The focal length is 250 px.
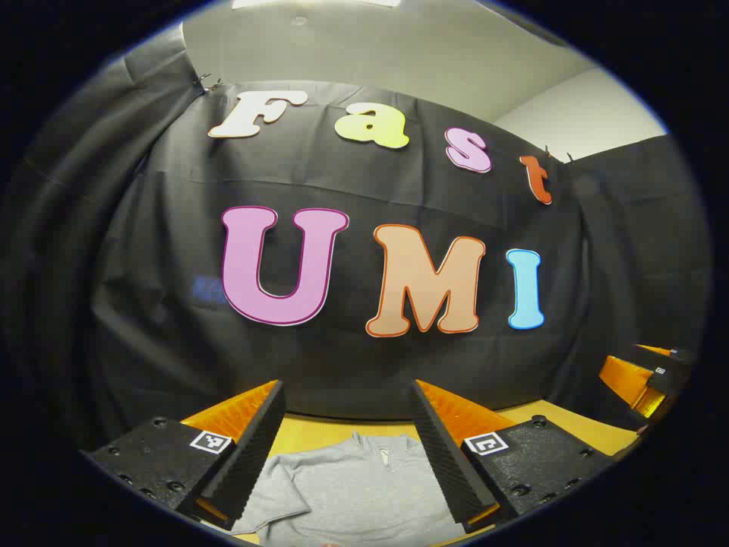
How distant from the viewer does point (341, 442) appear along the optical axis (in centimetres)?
40.3

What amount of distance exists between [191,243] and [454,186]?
0.770 m

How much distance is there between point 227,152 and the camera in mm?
552

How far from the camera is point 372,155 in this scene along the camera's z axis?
2.160ft

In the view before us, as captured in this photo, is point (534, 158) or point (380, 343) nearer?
point (380, 343)

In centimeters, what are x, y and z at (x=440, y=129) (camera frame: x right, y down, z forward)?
(28.3, -59.3, 70.9)

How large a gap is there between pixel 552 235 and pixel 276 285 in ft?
3.113

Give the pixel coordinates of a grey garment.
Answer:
[351,486]

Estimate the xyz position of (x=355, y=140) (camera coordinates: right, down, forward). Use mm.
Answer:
(-21, -473, 660)

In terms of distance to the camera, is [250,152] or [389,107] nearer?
[250,152]

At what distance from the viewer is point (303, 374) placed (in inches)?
21.11

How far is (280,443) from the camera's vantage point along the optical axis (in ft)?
1.290

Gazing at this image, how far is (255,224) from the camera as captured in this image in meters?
0.546

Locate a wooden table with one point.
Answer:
(571, 425)

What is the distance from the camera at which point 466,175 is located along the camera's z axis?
0.691m

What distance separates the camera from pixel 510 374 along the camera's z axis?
578 mm

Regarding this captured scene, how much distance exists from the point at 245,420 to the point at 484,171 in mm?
924

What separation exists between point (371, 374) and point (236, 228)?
0.535 metres

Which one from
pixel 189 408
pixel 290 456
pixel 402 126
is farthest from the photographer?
pixel 402 126
